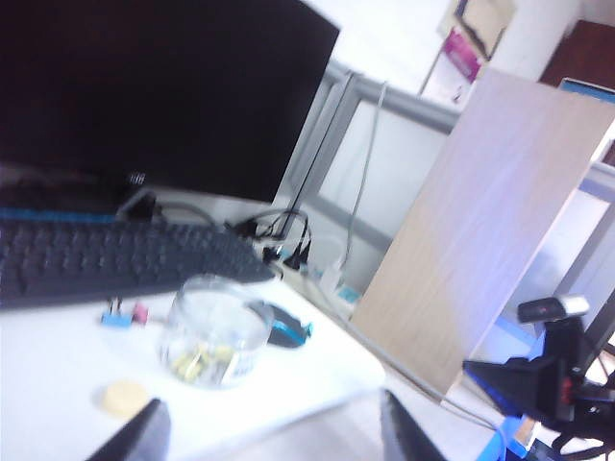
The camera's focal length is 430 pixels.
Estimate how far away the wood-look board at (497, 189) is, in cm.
66.8
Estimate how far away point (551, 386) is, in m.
0.407
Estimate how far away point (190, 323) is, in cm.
38.2
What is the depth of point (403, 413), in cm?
8.6
